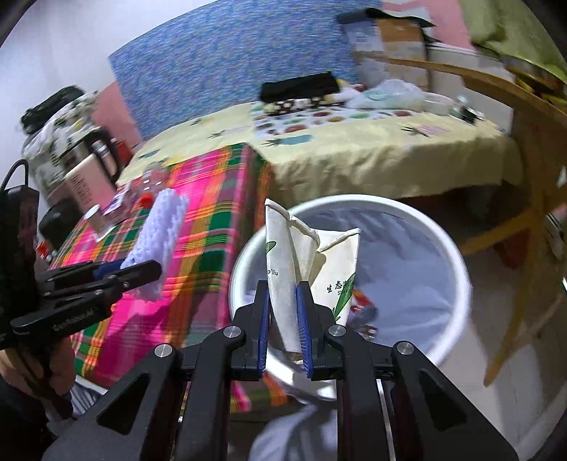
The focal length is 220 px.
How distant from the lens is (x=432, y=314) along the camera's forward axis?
0.181 meters

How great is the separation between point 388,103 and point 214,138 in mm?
797

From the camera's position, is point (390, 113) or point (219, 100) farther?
point (219, 100)

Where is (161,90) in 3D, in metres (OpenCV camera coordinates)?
(-0.827, -0.967, 1.149)

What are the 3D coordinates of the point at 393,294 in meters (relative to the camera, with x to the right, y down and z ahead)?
(0.150, 0.086, 0.271)

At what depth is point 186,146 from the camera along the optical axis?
37.53 inches

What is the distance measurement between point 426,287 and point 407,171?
497 millimetres

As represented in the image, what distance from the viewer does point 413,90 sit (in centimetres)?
73.2

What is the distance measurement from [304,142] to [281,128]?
0.218 m

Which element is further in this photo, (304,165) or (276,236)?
(304,165)

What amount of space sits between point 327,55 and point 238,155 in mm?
1203

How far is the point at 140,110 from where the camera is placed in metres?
1.207

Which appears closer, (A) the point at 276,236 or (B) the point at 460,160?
(A) the point at 276,236

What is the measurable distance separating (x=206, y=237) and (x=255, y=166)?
0.261m

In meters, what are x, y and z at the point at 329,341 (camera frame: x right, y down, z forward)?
(0.016, 0.039, 0.071)

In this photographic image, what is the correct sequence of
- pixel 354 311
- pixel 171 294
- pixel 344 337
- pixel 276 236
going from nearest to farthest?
pixel 344 337 → pixel 276 236 → pixel 171 294 → pixel 354 311

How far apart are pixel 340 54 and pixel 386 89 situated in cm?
56.7

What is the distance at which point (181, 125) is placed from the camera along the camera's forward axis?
128.8 cm

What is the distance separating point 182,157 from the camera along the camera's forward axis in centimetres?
83.0

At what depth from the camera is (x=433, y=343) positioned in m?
0.140

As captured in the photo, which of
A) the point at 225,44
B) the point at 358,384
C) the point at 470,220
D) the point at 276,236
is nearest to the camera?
the point at 358,384

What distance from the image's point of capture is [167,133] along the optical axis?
124.0cm

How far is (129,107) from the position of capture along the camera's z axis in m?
1.169
